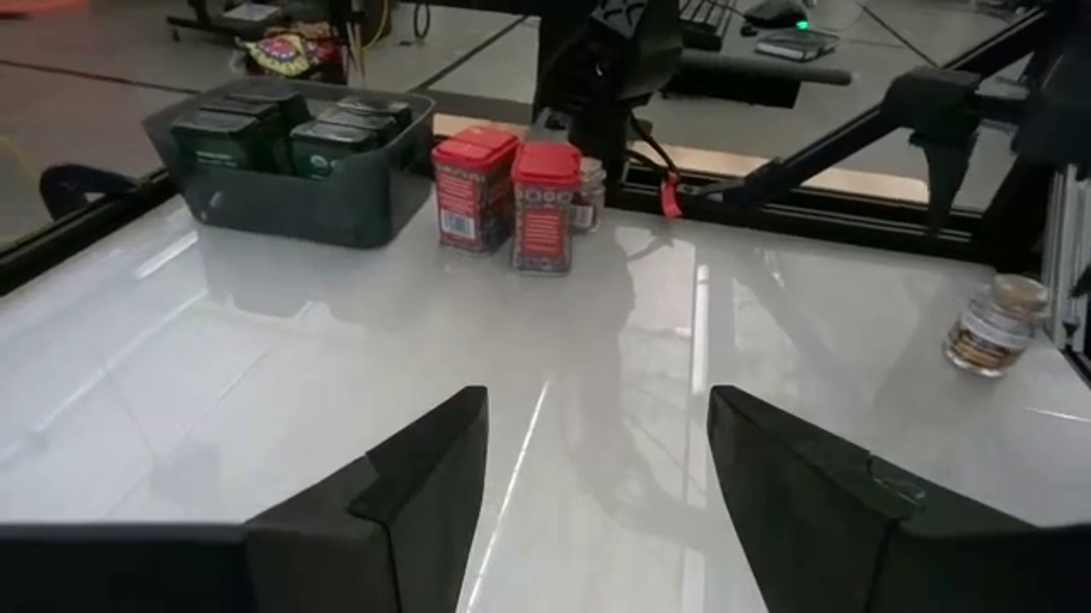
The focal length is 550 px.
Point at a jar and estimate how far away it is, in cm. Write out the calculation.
Pixel: (991, 334)
Edges: (966, 370), (1030, 279)
Apparent size = √((1030 - 966)² + (370 - 279)²) = 111 px
True size ≈ 6.7 cm
Distance = focal length · true size / apparent size = 550 · 6.7 / 111 = 33.2 cm
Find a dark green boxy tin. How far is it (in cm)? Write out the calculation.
Pixel: (324, 142)
Edges: (292, 149), (367, 149)
Apparent size = 367 - 292 = 75 px
True size ≈ 5.8 cm
Distance = focal length · true size / apparent size = 550 · 5.8 / 75 = 42.5 cm
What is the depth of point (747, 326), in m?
0.391
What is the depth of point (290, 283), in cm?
40.0
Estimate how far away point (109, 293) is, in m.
0.380
